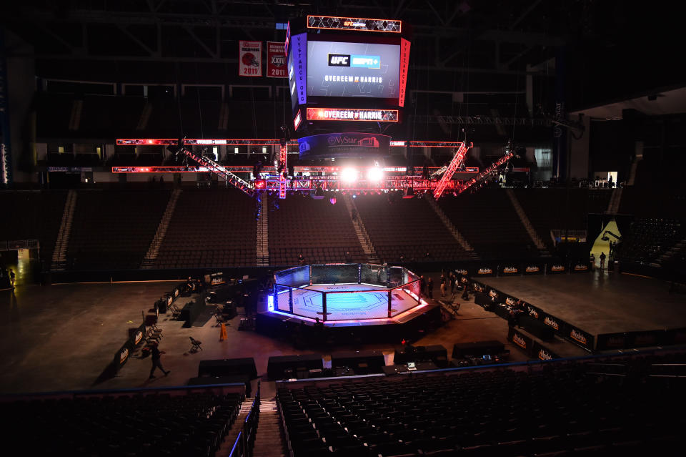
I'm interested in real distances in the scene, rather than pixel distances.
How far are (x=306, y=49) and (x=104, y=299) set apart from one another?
18.3 m

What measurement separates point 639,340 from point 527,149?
3169 cm

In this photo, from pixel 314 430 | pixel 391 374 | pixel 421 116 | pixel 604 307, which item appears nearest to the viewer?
pixel 314 430

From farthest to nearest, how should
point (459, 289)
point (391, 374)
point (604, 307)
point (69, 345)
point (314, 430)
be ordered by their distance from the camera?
point (459, 289) > point (604, 307) > point (69, 345) > point (391, 374) > point (314, 430)

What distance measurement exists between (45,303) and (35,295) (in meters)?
2.51

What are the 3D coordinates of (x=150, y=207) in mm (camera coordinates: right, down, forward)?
(-15674, -1687, 32656)

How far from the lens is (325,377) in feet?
42.3

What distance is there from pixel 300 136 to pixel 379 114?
310cm

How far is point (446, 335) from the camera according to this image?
1747 centimetres

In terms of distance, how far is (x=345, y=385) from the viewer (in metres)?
11.5

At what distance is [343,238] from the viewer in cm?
3116

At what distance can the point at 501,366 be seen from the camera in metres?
12.7

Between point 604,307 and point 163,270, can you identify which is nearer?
point 604,307

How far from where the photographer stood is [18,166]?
108 ft

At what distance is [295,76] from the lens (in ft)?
42.0

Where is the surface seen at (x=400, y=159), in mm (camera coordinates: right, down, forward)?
(5636, -6721, 39312)

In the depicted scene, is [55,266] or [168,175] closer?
[55,266]

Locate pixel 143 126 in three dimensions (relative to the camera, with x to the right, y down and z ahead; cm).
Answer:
(-1804, -923, 3625)

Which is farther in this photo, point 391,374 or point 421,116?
point 421,116

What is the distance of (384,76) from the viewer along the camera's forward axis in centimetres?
1298

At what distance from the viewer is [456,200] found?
36812 mm

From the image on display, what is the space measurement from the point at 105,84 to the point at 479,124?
36.4 m

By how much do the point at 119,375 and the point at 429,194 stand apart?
29.5m
